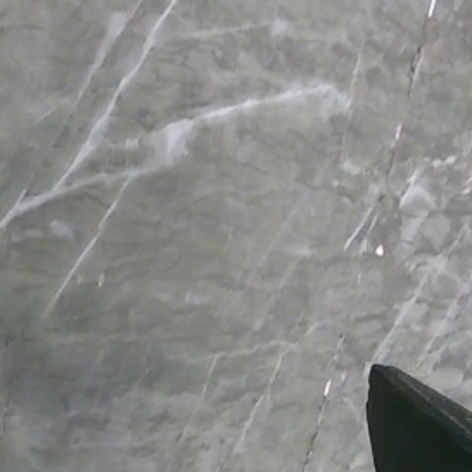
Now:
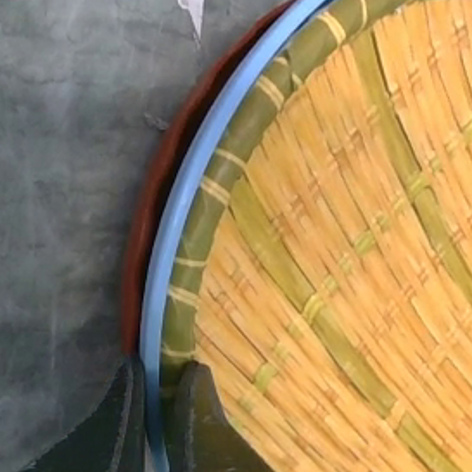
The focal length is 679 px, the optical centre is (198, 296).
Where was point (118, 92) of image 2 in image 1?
out of view
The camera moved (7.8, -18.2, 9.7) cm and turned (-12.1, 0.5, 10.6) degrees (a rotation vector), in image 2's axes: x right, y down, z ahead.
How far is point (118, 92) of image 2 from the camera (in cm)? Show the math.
In image 1: out of view, so can't triangulate
Depth ≈ 16.8 cm
